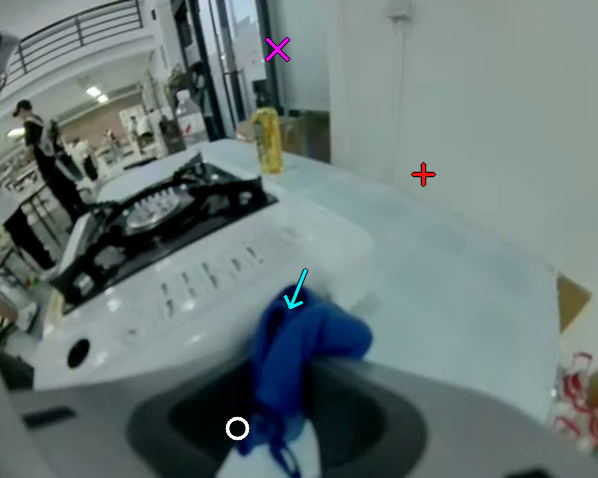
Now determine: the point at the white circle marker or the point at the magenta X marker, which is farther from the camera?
Between the point at the white circle marker and the point at the magenta X marker, the one lying at greater depth is the point at the magenta X marker.
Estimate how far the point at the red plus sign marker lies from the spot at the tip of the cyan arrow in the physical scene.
The point at the red plus sign marker lies at a distance from the spot at the tip of the cyan arrow of about 38.0 inches.
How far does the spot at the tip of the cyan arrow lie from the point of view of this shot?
The depth at the spot at the tip of the cyan arrow is 4.0 inches.
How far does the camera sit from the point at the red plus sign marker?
Looking through the camera, the point at the red plus sign marker is about 32.8 inches away.
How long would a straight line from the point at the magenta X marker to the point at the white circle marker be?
As the crow flies, the point at the magenta X marker to the point at the white circle marker is 86.6 inches.
